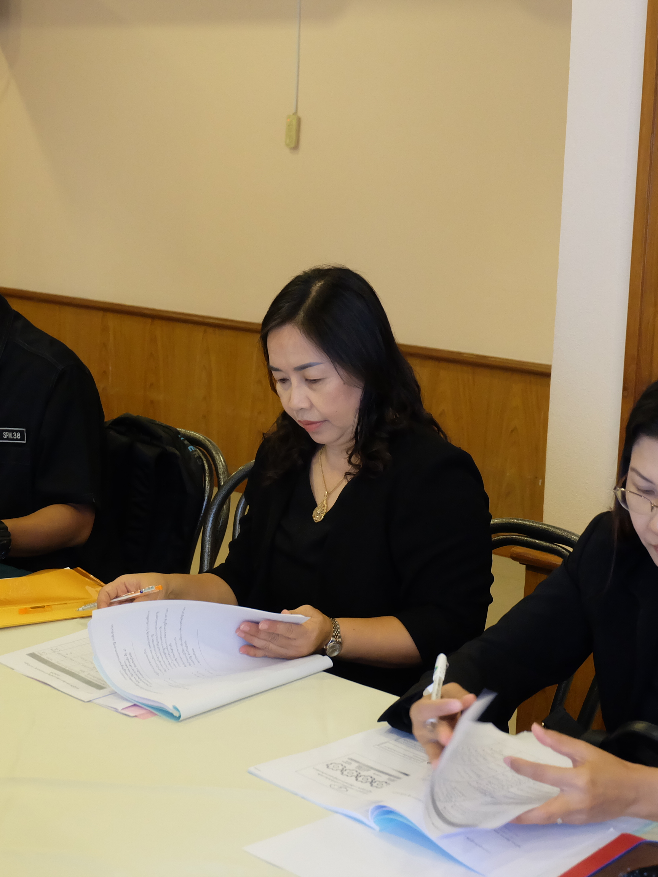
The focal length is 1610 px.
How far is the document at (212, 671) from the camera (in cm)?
201.8
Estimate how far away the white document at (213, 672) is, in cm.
201.8
